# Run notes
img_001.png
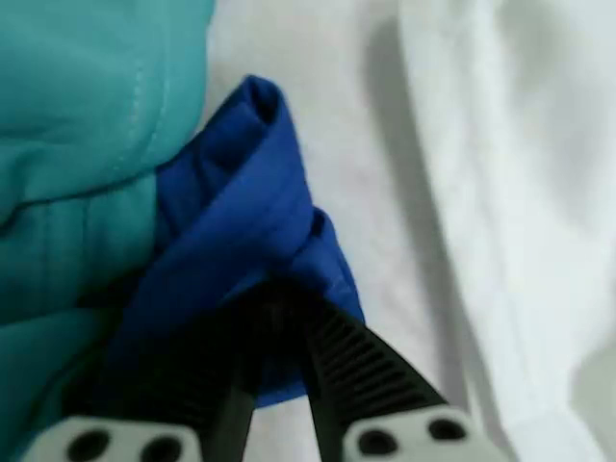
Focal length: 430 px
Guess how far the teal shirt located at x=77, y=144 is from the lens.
Close to 8cm.
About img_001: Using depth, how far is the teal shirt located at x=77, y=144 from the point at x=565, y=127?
Roughly 11cm.
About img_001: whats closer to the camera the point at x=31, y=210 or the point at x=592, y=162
the point at x=31, y=210
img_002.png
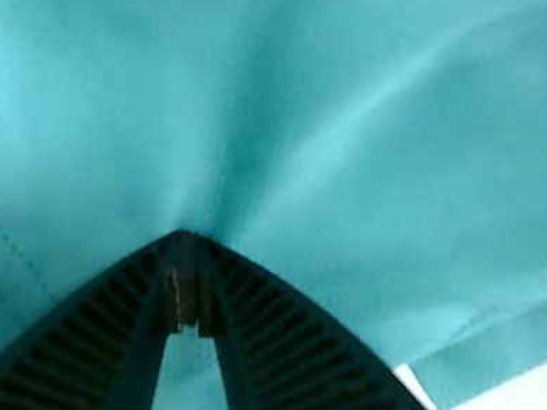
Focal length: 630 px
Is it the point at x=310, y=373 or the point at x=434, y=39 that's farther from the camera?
the point at x=434, y=39
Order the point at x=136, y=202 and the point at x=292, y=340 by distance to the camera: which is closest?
The point at x=292, y=340 sits closer.
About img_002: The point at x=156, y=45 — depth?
It's about 12cm away.
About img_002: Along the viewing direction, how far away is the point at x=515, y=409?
The depth is 14cm.
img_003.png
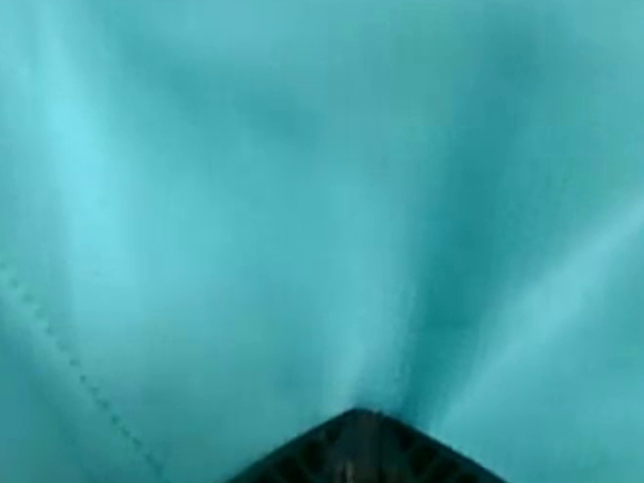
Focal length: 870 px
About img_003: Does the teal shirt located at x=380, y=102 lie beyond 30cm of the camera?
No.
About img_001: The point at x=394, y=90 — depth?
11cm, roughly.
